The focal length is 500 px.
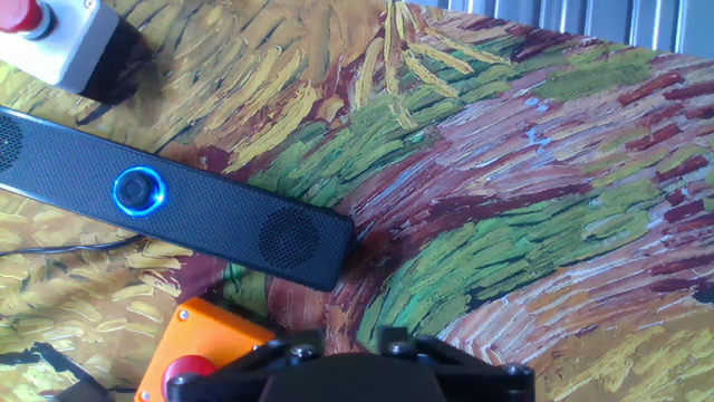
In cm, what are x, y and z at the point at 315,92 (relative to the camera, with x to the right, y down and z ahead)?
(-3.8, -8.8, 42.4)

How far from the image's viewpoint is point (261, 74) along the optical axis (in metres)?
0.425

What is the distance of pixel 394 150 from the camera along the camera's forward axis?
0.422m

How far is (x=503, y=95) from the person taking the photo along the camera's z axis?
42.4 centimetres

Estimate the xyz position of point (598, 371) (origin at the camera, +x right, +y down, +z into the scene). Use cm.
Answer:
(19.7, 14.5, 41.9)

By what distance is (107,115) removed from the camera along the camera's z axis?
16.74 inches

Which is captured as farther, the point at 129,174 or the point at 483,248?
the point at 483,248

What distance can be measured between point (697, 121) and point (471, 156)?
0.629 feet

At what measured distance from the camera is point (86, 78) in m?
0.385

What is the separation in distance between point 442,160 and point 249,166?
0.162 meters

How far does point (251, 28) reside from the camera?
0.425 m

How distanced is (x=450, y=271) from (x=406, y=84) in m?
0.161

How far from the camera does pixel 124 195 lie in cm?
36.4

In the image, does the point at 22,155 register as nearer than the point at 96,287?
Yes

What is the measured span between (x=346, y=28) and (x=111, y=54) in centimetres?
18.9

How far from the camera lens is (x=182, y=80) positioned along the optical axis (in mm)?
422

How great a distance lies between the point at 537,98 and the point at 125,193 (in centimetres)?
33.3

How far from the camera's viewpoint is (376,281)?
42.1 cm

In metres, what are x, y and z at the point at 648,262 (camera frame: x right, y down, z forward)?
(0.240, 0.055, 0.421)

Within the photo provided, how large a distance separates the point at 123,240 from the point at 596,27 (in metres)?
0.434

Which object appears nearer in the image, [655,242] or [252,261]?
[252,261]
